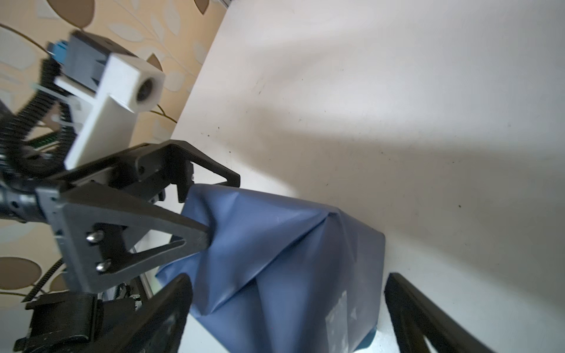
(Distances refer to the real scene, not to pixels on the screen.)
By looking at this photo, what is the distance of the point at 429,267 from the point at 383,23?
0.276 m

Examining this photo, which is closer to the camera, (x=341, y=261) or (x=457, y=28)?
(x=341, y=261)

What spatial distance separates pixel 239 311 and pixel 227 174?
140 mm

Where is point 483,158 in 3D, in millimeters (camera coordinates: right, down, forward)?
(162, -10, 165)

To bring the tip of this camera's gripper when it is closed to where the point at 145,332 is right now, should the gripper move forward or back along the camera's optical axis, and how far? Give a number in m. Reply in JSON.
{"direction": "back", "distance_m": 0.031}

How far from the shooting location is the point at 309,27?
0.346 meters

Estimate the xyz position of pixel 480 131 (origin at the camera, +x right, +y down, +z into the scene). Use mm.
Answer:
(166, -32, 171)

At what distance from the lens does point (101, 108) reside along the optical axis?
132 millimetres

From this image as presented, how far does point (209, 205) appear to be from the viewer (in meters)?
0.147

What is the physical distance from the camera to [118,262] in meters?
0.133

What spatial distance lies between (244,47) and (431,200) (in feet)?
1.560

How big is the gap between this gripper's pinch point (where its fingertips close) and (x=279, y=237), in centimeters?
2.0

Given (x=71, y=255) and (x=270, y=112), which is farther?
(x=270, y=112)

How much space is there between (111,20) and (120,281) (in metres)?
0.631

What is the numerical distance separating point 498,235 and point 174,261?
0.789 feet

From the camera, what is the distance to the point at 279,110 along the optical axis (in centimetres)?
33.0

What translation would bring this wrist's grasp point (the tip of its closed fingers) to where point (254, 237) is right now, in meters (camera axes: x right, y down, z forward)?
(-0.019, -0.015, 0.019)

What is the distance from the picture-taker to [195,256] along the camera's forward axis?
137mm

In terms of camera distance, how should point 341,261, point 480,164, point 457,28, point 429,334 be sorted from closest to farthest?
1. point 429,334
2. point 341,261
3. point 480,164
4. point 457,28

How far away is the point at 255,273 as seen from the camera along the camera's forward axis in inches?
3.95

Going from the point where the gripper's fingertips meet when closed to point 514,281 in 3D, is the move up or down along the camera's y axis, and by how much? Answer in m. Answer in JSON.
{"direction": "down", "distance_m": 0.022}

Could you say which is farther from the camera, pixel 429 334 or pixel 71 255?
pixel 71 255

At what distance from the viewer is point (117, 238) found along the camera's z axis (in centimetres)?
13.1

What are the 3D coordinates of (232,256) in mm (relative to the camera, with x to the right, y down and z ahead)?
(-34, 47, 117)

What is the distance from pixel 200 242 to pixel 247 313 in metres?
0.056

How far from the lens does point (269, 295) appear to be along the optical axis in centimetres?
9.3

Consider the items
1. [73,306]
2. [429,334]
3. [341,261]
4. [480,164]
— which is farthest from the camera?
[73,306]
